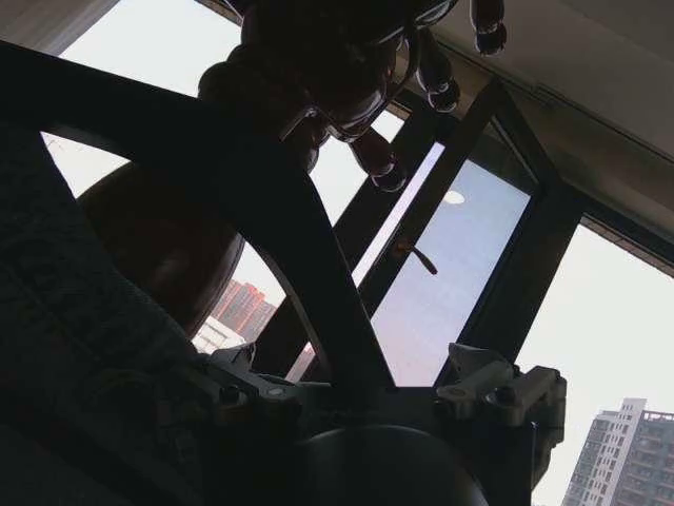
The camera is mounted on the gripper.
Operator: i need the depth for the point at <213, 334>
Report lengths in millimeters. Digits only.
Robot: 1016
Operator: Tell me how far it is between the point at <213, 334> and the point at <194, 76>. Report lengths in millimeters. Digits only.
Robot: 820
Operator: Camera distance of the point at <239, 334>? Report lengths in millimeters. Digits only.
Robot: 1022
